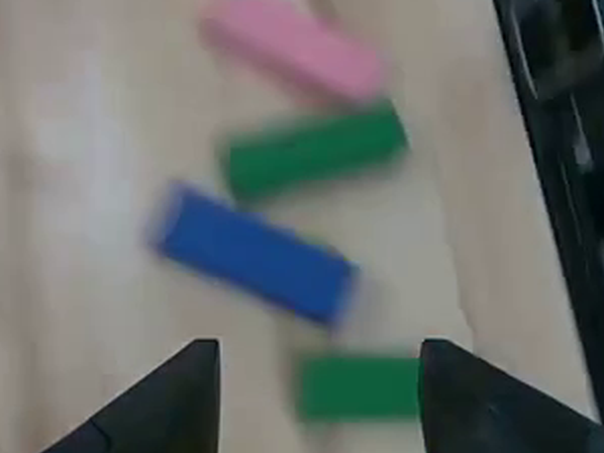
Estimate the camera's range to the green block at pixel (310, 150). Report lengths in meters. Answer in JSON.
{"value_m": 0.260}

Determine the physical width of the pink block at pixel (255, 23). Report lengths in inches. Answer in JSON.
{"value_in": 1.0}

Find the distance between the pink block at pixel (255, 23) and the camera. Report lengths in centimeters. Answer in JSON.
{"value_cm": 26.7}

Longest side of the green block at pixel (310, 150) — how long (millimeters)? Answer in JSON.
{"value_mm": 75}

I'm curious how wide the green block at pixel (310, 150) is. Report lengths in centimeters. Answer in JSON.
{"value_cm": 2.5}

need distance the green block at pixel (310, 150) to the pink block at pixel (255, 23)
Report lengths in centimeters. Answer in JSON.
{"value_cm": 5.8}

